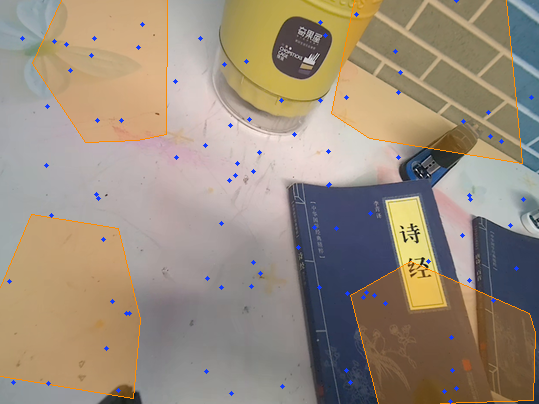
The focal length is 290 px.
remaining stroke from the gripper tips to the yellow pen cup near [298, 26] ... 0.168 m
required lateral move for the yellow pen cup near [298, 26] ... right
